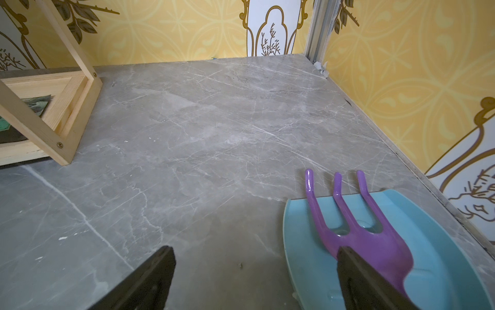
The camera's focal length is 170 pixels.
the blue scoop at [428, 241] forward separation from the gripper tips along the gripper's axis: 47 mm
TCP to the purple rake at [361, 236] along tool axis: 43 mm
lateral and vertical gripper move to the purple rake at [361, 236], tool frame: Right: 93 mm, down: 37 mm
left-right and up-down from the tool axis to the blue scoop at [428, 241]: Right: 158 mm, down: 47 mm
